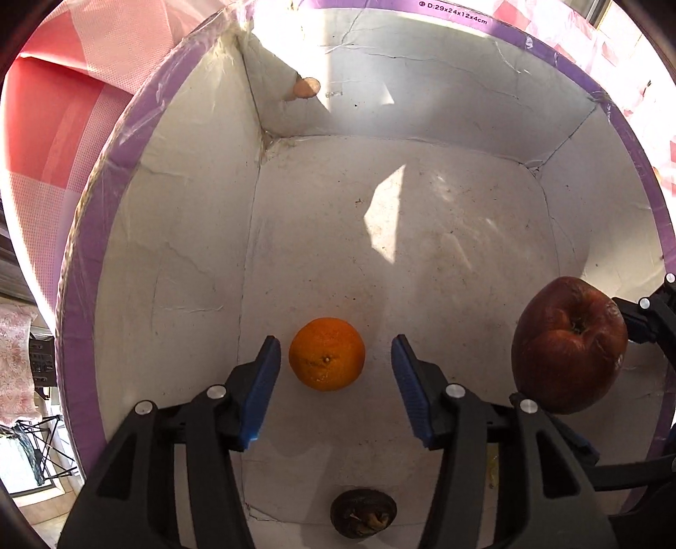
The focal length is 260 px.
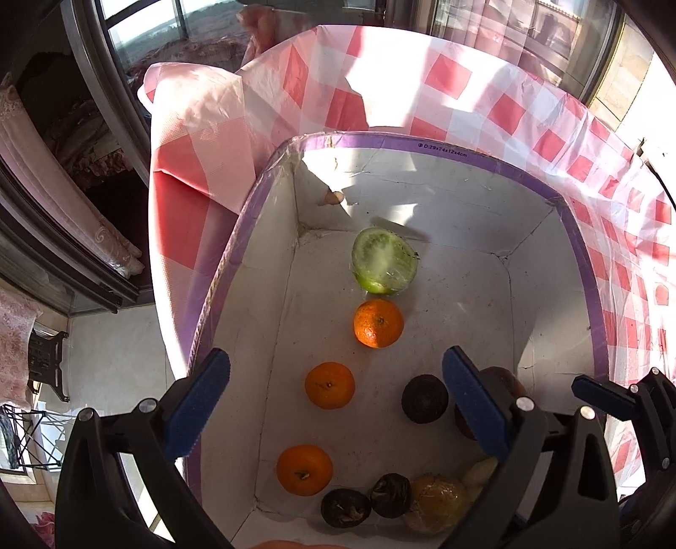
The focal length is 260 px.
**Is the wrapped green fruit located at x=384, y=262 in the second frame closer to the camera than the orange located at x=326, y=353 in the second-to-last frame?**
no

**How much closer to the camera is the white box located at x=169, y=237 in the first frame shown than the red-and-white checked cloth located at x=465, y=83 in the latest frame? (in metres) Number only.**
0.171

